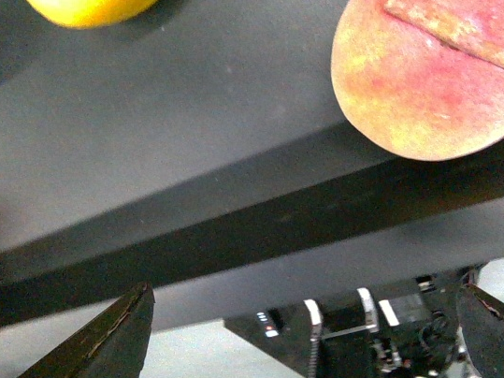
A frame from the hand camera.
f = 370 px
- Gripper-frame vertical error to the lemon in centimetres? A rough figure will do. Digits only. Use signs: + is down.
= -7
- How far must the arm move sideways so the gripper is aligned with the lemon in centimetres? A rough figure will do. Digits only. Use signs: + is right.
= -9
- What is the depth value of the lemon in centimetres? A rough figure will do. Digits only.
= 16
